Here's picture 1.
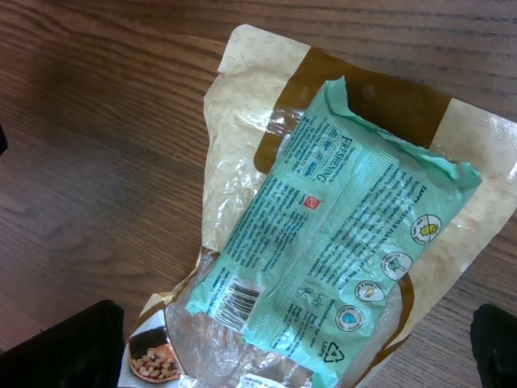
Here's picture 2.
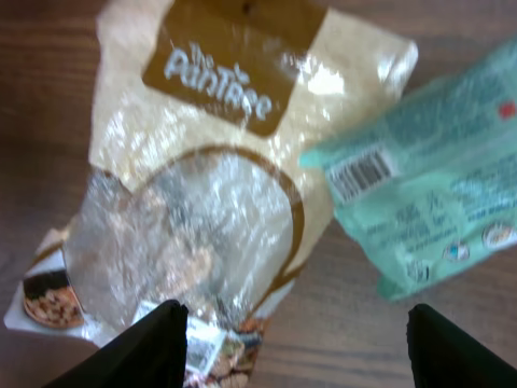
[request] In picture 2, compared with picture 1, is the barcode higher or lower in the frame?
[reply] higher
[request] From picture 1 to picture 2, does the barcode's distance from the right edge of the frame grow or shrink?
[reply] shrink
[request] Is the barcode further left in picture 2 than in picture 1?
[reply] no
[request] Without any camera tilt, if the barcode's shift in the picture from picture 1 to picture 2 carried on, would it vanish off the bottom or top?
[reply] top
